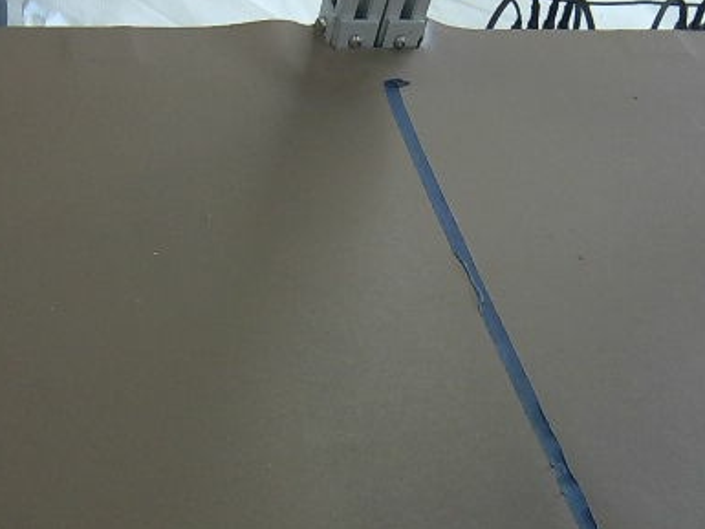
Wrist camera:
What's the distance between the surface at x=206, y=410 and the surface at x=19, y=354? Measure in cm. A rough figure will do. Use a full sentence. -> A string stretched from the surface at x=206, y=410 to the surface at x=19, y=354 would measure 9 centimetres.
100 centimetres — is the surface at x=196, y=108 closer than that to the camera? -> Yes
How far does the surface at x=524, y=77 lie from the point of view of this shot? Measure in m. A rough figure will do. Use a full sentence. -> Measured from the camera, the surface at x=524, y=77 is 0.61 metres away.
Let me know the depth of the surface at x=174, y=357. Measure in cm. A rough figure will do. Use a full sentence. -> The depth of the surface at x=174, y=357 is 40 centimetres.
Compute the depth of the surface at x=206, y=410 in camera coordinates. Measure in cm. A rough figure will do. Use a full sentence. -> The range from the camera to the surface at x=206, y=410 is 39 centimetres.
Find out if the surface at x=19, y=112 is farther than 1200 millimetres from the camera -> No
